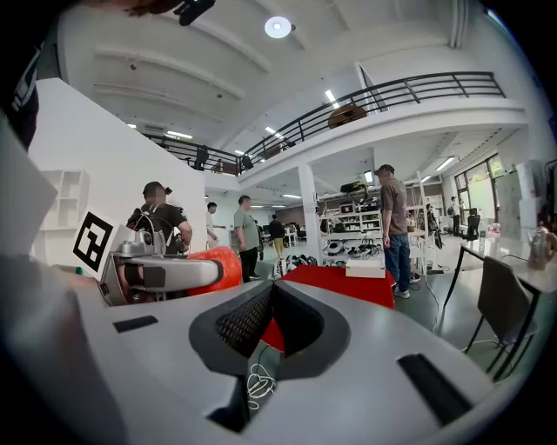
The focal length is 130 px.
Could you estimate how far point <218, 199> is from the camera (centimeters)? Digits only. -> 495.2
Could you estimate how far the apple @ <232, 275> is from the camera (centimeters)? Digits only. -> 15.1
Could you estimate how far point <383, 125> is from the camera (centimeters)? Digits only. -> 158.6
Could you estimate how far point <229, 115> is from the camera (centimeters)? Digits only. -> 434.9
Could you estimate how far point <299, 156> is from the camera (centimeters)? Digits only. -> 271.3
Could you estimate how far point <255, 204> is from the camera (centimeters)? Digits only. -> 610.4
